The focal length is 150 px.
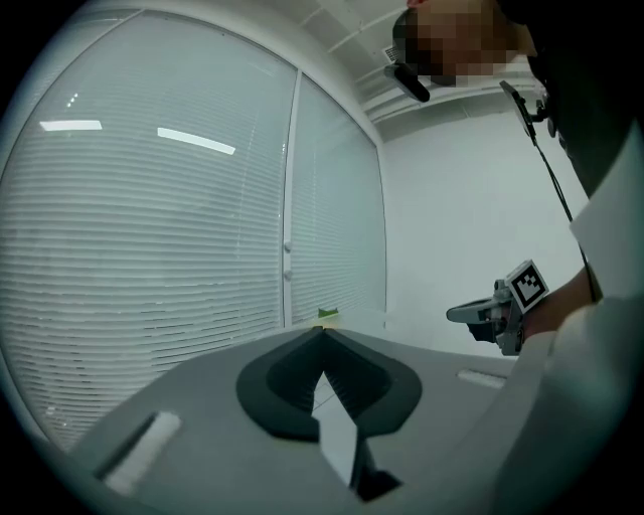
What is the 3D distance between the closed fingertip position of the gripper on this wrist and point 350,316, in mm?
469

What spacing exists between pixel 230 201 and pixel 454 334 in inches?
74.86

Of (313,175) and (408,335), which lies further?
(408,335)

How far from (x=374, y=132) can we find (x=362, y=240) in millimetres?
1462

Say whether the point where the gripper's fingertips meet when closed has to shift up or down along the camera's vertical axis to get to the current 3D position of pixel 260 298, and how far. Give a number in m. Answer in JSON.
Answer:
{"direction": "down", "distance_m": 0.095}

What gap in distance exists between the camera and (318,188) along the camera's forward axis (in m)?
0.738

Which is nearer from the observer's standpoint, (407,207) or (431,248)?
(431,248)

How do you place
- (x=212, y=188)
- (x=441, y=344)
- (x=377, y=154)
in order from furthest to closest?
(x=377, y=154)
(x=441, y=344)
(x=212, y=188)

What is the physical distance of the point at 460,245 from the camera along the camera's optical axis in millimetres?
1106

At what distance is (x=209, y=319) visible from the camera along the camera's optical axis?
1.207ft

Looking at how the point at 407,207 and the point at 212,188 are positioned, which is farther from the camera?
the point at 407,207

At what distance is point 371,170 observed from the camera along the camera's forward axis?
1284mm

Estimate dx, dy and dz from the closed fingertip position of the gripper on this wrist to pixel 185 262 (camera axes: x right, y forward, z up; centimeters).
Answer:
(-38.2, 22.2, 3.7)

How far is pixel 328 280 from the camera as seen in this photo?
761 mm

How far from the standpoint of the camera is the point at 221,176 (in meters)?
0.406

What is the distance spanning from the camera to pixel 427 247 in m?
1.293

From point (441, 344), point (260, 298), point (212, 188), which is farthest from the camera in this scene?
point (441, 344)

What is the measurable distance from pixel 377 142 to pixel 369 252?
137.8 cm

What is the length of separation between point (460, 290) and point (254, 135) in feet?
5.964

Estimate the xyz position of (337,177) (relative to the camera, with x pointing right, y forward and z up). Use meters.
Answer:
(0.092, 0.866, 0.481)

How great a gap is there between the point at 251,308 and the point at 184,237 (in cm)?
30.0

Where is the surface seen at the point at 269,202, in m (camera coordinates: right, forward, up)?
(-0.202, 0.540, 0.202)

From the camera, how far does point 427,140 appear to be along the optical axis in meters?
1.292

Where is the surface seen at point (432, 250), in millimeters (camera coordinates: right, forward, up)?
(1042, 1261, 48)

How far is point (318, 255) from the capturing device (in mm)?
715

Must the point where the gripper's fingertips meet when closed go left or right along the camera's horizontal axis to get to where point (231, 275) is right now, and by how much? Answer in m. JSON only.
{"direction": "left", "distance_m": 0.292}

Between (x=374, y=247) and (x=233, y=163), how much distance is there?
1.096 metres
